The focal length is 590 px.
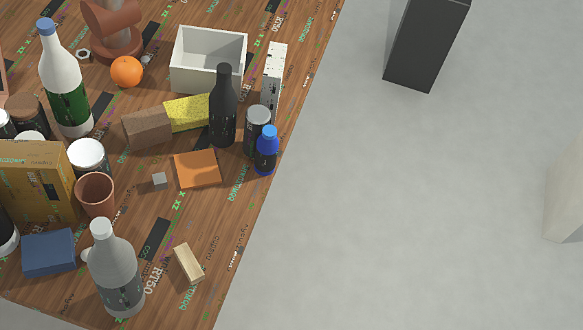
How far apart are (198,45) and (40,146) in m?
0.522

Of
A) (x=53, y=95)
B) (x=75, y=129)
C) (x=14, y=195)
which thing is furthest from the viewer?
(x=75, y=129)

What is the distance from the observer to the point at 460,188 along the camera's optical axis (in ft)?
7.790

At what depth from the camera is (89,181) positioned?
1159mm

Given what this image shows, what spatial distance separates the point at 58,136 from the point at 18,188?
24.6cm

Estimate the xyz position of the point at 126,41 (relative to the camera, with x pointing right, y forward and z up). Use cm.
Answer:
(-39.0, 139.9, 29.1)

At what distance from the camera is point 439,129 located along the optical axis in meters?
2.526

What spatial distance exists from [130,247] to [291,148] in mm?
1458

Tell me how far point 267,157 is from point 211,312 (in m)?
0.332

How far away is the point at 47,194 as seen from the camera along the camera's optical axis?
3.570 ft

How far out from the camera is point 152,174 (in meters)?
1.235

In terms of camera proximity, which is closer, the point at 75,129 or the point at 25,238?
the point at 25,238

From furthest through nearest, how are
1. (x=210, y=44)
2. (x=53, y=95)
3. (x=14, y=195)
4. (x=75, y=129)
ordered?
(x=210, y=44), (x=75, y=129), (x=53, y=95), (x=14, y=195)

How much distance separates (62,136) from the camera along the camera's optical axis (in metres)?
1.292

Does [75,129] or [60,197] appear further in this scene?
[75,129]

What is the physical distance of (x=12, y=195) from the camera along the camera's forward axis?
1.088 meters

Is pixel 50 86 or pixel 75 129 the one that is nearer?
pixel 50 86

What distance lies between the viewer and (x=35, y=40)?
1431mm

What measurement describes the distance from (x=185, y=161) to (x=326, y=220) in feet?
3.374

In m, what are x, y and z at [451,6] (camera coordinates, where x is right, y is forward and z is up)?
(0.601, 2.228, 0.596)

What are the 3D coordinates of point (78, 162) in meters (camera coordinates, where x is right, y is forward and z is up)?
(-0.412, 1.144, 0.005)

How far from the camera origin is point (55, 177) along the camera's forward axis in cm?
104.0

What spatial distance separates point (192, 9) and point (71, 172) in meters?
0.622
